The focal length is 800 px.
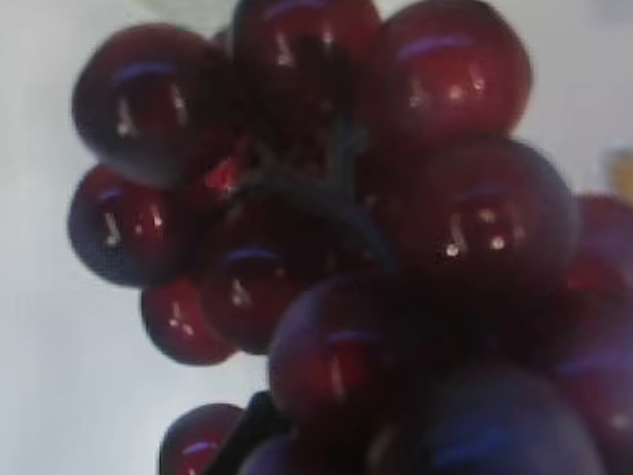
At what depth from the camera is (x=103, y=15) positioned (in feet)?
1.206

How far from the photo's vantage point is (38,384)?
1.275 feet

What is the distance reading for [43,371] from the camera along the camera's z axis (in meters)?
0.387

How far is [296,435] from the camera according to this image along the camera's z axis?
0.090 m

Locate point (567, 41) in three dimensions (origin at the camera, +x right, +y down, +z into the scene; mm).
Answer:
(98, -77, 313)

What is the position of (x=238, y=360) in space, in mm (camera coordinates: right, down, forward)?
(-35, 55, 359)

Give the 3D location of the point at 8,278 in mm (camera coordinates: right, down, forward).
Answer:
(-148, 20, 390)

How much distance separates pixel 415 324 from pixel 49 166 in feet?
1.075

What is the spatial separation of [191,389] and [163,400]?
15 millimetres

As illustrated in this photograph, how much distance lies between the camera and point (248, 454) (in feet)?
0.318

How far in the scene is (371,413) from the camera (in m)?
0.083

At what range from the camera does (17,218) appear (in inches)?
15.22

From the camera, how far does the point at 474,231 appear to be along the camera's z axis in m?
0.082

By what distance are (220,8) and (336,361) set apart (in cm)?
29.5

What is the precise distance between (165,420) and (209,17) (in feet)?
0.601

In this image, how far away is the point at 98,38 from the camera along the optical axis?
0.369 meters

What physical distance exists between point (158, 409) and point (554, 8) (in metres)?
0.244
